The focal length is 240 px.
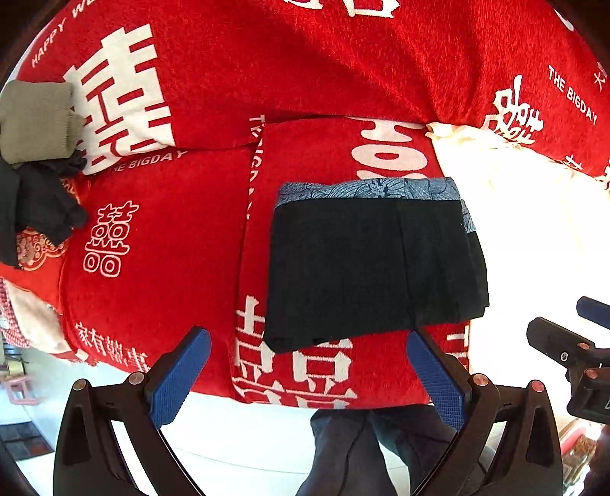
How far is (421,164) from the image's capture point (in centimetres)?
37.2

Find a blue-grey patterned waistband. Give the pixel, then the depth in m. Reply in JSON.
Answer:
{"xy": [366, 189], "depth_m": 0.290}

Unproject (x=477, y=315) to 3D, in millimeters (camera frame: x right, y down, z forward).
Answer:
(216, 68, 229)

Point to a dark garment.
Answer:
(38,208)

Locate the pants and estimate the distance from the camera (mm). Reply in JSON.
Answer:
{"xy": [375, 263], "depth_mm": 267}

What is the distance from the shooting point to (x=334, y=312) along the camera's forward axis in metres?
0.260

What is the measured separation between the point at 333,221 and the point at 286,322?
13.4cm

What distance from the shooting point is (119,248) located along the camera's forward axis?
378 mm

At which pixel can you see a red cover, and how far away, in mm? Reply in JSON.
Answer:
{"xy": [183, 229], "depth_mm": 379}

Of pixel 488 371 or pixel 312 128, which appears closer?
pixel 488 371

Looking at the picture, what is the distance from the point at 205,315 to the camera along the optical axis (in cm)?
34.8

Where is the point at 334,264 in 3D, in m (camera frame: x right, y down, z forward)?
(0.037, 0.005, 0.274)

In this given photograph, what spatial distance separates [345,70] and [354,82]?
0.102 feet

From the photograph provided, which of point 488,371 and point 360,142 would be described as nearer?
point 488,371

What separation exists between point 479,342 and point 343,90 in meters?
0.478

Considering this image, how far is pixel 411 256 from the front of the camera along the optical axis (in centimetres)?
26.1

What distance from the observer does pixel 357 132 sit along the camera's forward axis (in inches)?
15.77

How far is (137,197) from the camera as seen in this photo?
40.8 cm

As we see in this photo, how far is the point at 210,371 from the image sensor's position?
0.345 metres

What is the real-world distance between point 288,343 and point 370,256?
0.463 ft
